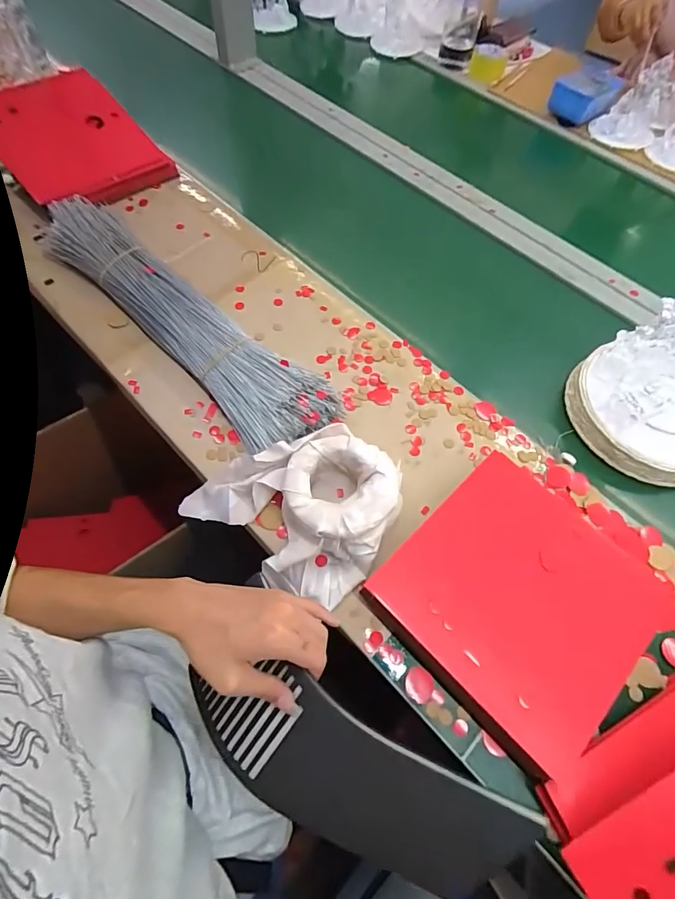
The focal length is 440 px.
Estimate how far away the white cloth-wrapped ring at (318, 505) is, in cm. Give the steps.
Edges: (230, 463), (366, 578)
Physical size ~ 19.8 cm
Size in the image = sqrt((366 - 230)**2 + (578 - 463)**2) = 178 px
Depth = focal length * physical size / size in the image = 440 * 19.8 / 178 = 48.9 cm
